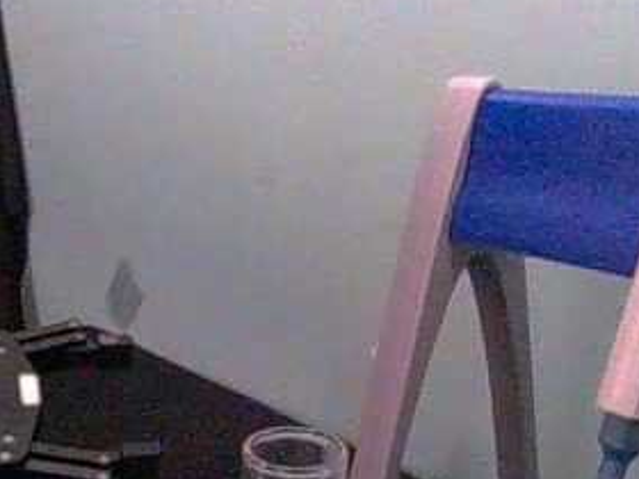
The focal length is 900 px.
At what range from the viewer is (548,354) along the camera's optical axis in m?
0.54

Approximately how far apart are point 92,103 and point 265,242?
27.4 centimetres

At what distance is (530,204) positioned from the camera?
391 millimetres

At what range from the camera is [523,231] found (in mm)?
391

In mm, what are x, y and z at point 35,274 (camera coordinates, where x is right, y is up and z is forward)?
(-338, -42, 1048)

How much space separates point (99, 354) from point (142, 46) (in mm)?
425

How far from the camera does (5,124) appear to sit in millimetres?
1000

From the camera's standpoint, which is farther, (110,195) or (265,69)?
(110,195)

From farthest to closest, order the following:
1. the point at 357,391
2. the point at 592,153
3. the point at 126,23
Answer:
1. the point at 126,23
2. the point at 357,391
3. the point at 592,153

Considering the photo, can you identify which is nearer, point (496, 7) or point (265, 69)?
point (496, 7)

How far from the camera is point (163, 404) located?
0.74 m

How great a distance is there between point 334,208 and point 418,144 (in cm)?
9.3

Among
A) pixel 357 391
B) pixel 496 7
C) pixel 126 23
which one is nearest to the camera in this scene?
pixel 496 7

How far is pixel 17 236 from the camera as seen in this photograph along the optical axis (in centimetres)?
103.3

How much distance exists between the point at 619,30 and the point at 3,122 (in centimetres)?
72.0

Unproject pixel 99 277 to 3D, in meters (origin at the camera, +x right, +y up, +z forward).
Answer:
(-0.232, -0.040, 0.935)

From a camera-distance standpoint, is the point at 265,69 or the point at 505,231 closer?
the point at 505,231

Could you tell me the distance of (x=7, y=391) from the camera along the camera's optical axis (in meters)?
0.40

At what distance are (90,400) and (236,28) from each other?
32.9 cm

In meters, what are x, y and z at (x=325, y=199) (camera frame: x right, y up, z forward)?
(0.003, 0.028, 0.668)

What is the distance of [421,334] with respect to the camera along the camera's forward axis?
1.366 feet

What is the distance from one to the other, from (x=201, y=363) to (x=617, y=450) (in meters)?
0.54

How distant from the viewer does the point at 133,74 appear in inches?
32.47
